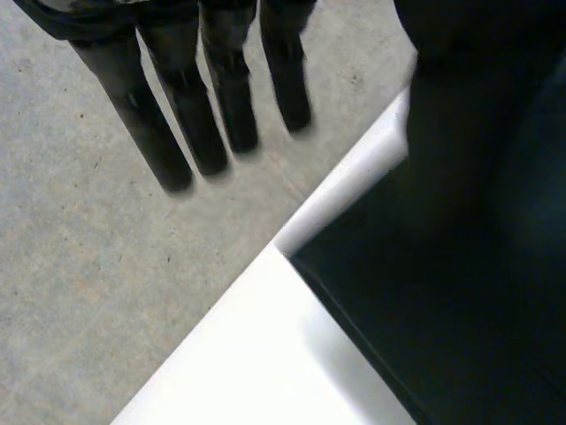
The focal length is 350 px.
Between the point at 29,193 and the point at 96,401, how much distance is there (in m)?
0.309

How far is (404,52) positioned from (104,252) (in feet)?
1.935

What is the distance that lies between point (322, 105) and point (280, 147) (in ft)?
0.328

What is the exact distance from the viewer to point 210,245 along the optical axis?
0.531 meters

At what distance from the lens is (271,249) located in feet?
1.730

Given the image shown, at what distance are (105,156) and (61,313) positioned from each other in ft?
0.744

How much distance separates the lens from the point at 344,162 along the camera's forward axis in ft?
1.837

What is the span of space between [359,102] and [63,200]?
1.564ft

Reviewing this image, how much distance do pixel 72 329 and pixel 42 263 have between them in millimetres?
102

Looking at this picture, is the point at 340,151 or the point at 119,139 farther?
the point at 340,151

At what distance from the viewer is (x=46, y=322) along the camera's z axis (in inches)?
18.57

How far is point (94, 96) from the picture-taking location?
468mm

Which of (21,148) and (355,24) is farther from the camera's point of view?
(355,24)

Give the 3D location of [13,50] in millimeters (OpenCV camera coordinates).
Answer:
(-342, -210, 437)

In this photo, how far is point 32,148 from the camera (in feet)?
1.479

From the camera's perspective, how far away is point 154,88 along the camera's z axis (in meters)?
0.490

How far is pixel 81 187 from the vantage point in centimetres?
47.2

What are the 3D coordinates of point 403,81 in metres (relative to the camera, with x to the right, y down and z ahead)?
(0.213, -0.239, 0.613)

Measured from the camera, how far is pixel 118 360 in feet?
1.651

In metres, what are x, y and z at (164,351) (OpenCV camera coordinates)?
(-0.179, 0.205, 0.521)
